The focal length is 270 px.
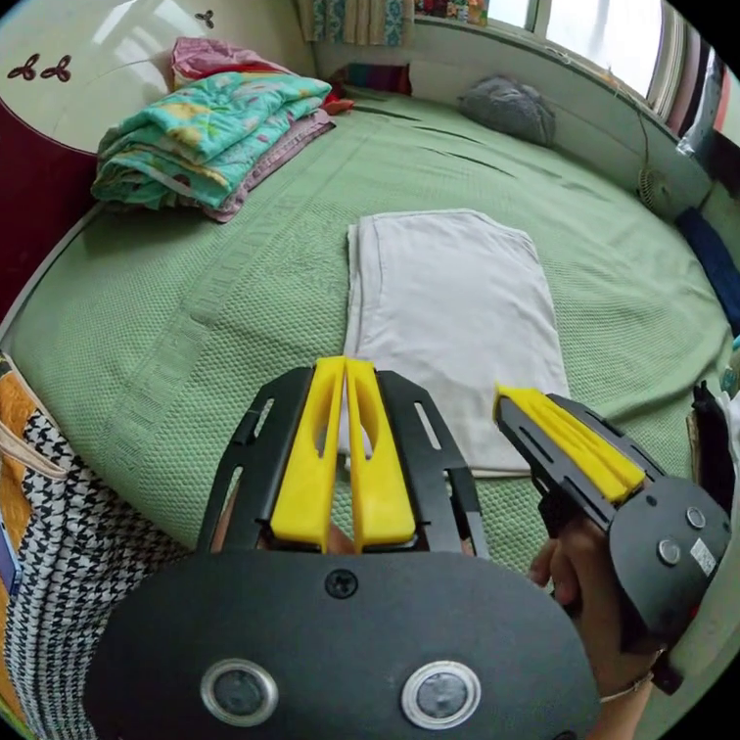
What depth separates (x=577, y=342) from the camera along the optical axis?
36.2 cm

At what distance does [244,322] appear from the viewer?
1.100 feet

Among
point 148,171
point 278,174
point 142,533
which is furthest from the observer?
point 278,174

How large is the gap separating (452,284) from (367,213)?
0.720ft

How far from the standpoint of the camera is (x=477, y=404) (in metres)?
0.306

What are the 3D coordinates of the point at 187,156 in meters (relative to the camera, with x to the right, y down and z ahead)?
(-0.317, -0.390, 0.333)

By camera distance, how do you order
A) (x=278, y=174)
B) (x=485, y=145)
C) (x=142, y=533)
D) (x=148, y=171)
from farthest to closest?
1. (x=485, y=145)
2. (x=278, y=174)
3. (x=142, y=533)
4. (x=148, y=171)

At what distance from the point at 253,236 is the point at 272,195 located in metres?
0.150

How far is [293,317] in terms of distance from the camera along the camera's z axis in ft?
1.108

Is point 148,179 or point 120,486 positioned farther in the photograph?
point 148,179

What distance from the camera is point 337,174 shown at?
0.527 m

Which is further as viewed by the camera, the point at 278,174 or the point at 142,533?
the point at 278,174

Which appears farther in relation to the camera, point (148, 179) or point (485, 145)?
point (485, 145)

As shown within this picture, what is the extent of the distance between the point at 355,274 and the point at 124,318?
1.218ft

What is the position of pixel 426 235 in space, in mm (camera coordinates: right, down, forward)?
(94, -217, 412)

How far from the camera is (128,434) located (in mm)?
254

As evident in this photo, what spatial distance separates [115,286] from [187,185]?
228mm

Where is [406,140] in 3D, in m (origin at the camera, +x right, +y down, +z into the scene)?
(0.126, -0.692, 0.661)

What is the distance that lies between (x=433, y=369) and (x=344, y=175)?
495 millimetres

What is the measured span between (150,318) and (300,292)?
238 mm

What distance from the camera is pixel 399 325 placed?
335 mm

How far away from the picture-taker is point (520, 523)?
0.845 feet

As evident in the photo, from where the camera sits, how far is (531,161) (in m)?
0.720
